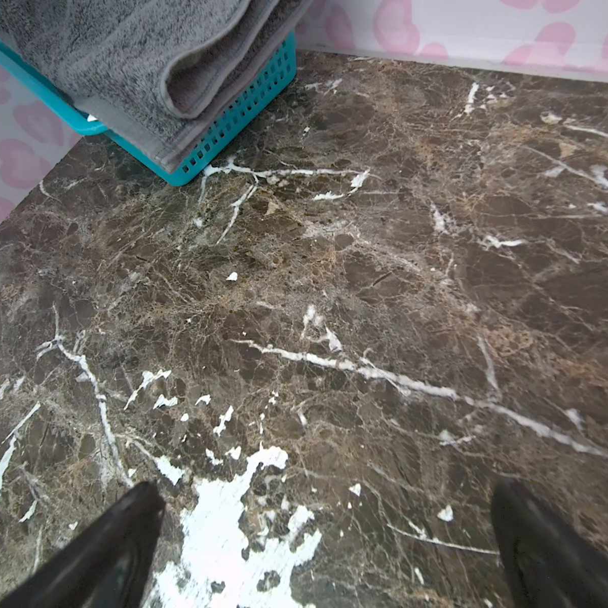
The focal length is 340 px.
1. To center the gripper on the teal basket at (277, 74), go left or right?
Looks like left.
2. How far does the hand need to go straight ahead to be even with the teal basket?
37.8 centimeters forward.
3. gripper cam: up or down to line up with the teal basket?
Direction: up.
